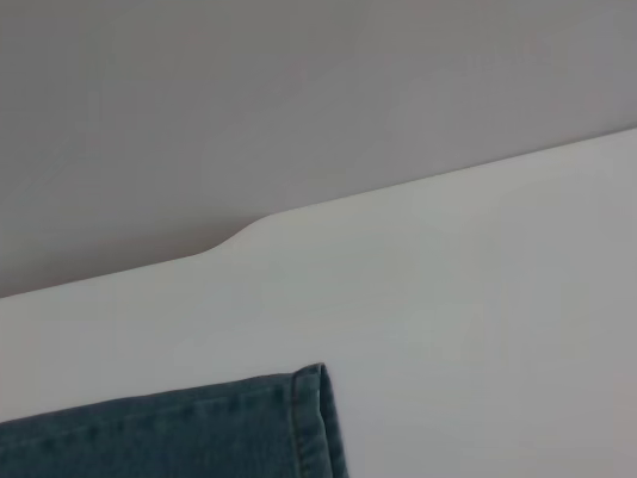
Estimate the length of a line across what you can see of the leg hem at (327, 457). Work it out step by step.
Physical size ≈ 2.5 cm
Edge pixels: (298, 462), (344, 455)
Size in pixels = √((344 - 298)² + (462 - 455)²) = 47 px
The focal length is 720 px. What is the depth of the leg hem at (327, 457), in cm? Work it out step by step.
Distance from the camera = focal length × physical size / size in pixels = 720 × 2.5 / 47 = 38.3 cm
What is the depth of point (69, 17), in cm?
38.0
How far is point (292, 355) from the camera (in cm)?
43.1
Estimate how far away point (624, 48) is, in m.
0.40
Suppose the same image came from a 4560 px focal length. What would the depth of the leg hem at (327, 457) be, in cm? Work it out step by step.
Distance from the camera = focal length × physical size / size in pixels = 4560 × 2.5 / 47 = 242.6 cm
